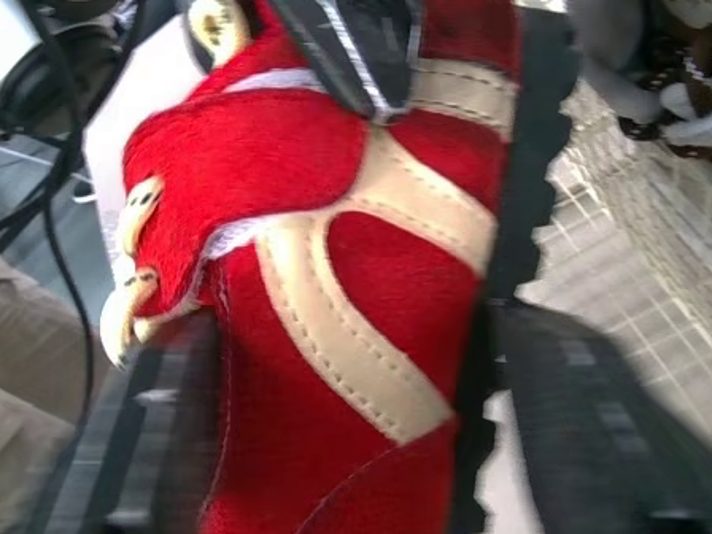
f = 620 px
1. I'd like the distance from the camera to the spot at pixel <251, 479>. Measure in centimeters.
9.3 centimeters
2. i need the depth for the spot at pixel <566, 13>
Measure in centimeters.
13.7 centimeters
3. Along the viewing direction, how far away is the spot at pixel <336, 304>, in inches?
3.8 inches
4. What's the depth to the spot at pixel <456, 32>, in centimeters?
11.7 centimeters
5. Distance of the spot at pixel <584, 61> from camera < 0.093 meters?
no
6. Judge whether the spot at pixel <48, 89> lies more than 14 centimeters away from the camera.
yes
